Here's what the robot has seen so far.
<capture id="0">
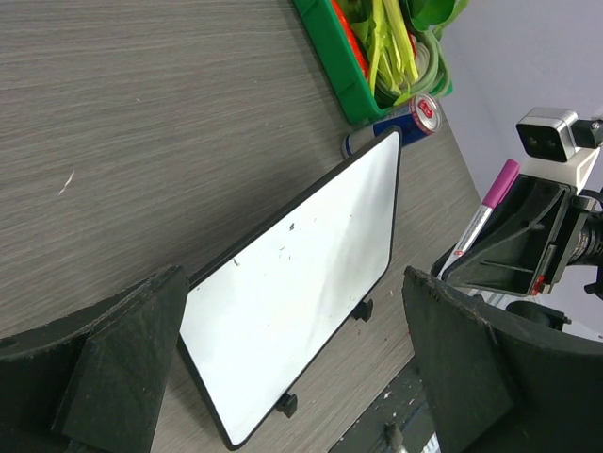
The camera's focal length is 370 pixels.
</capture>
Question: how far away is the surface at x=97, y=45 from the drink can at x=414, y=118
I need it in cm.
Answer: 34.8 centimetres

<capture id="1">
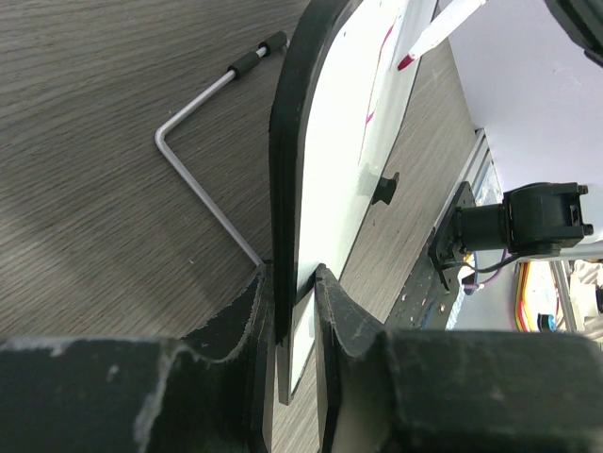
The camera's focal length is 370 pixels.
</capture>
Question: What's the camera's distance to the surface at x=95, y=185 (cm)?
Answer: 17.5 centimetres

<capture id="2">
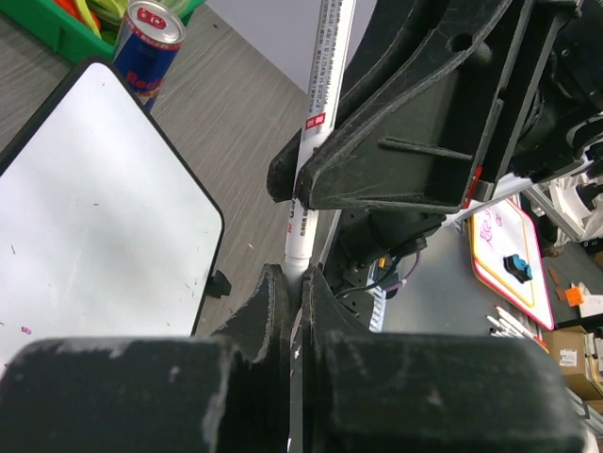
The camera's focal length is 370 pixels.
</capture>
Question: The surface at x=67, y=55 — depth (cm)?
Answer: 40.2 centimetres

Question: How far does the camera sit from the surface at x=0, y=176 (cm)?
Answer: 19.4 centimetres

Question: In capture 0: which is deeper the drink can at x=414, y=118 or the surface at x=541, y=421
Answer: The drink can at x=414, y=118

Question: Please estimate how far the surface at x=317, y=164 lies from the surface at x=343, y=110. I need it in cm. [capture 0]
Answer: 11.3 centimetres

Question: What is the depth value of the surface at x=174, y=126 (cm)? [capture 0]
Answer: 39.4 centimetres

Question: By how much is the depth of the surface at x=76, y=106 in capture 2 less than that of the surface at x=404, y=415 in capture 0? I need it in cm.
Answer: 25.7 centimetres

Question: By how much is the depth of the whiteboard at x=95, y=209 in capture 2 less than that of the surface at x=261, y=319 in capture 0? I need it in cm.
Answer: 4.0 centimetres

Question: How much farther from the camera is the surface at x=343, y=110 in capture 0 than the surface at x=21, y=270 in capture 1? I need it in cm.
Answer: 40.7 centimetres

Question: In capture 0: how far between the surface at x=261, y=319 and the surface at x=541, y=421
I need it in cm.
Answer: 24.0 centimetres

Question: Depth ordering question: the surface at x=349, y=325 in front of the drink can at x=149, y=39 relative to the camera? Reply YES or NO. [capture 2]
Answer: YES

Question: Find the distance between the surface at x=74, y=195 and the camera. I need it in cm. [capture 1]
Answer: 16.8 centimetres

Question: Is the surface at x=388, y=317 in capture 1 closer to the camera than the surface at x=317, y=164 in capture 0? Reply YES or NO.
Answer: YES

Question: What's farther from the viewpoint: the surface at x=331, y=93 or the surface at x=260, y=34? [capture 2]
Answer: The surface at x=260, y=34

